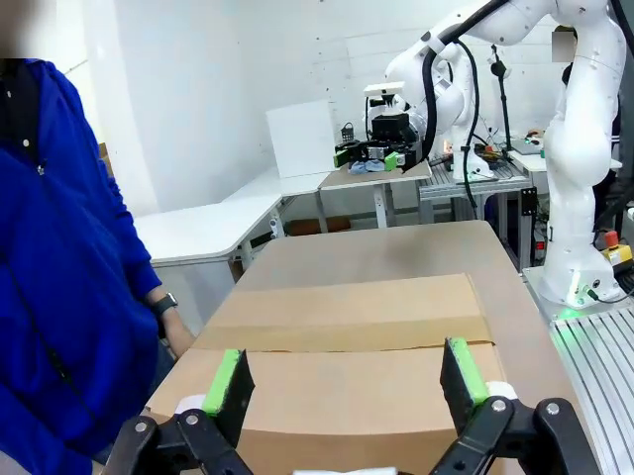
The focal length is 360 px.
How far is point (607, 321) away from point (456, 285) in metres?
0.486

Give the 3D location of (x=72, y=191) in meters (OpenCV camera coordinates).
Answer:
(-0.363, -0.077, 0.447)

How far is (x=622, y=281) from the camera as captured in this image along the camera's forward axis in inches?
25.50

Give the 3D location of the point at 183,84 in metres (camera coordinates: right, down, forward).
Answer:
(-0.850, -1.012, 2.042)

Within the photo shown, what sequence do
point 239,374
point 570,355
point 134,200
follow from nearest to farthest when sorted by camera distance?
point 239,374, point 570,355, point 134,200

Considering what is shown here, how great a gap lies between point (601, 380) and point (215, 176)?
7.635 feet

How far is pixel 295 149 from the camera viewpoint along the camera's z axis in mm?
2153

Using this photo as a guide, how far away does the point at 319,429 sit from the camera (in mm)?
279

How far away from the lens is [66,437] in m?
0.382

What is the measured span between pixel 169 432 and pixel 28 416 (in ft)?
1.526

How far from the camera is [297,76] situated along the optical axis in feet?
9.696

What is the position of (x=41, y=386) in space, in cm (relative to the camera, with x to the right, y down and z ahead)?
(-37.5, 19.6, 35.8)

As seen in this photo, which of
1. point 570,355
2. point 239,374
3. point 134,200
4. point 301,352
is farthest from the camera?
point 134,200

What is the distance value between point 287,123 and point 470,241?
1.609 m

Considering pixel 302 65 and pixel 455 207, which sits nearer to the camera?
pixel 455 207

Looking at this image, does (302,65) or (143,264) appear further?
(302,65)

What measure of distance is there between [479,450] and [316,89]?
3.228 meters

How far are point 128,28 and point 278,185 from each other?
1.288 meters

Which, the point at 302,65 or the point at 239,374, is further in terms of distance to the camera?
the point at 302,65

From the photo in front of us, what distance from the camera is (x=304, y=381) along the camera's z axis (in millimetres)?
338

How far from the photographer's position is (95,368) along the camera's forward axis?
444 millimetres

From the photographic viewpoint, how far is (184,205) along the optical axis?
6.516ft

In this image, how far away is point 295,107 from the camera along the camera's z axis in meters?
2.055
